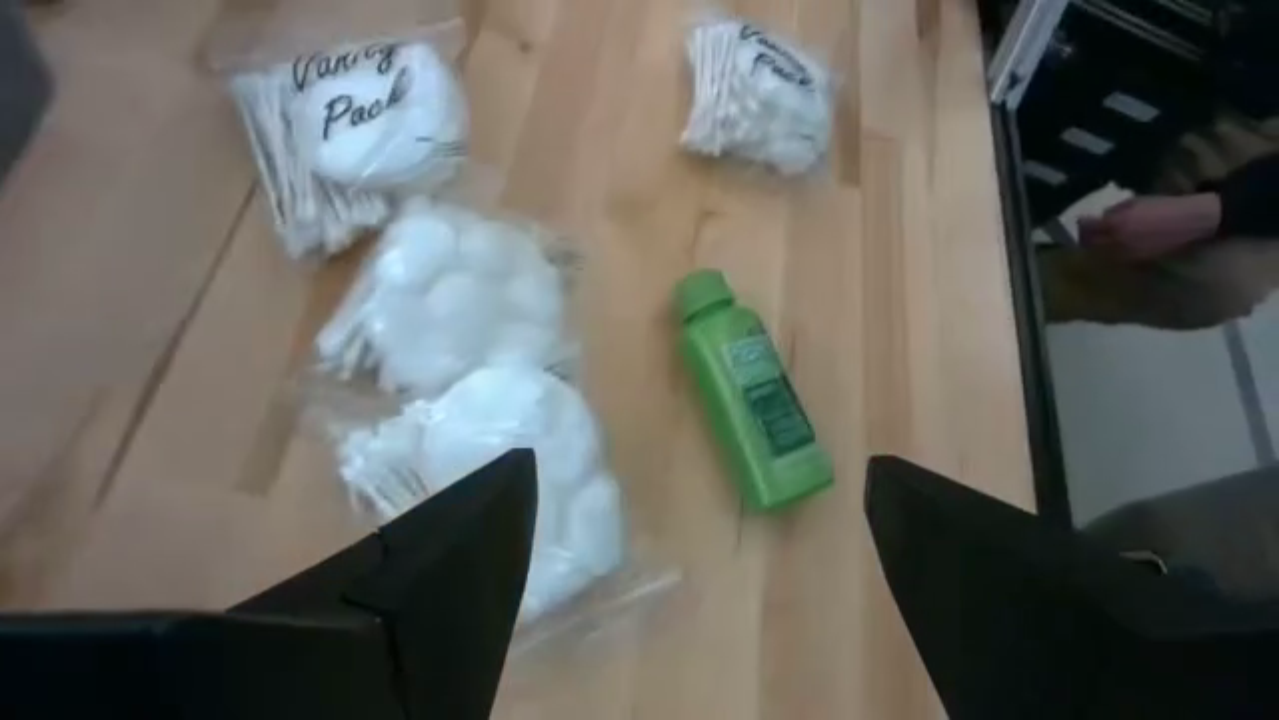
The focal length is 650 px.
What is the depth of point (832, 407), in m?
0.289
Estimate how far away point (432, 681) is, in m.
0.068
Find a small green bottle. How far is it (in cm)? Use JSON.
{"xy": [780, 463], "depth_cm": 24.1}
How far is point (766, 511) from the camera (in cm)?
24.2
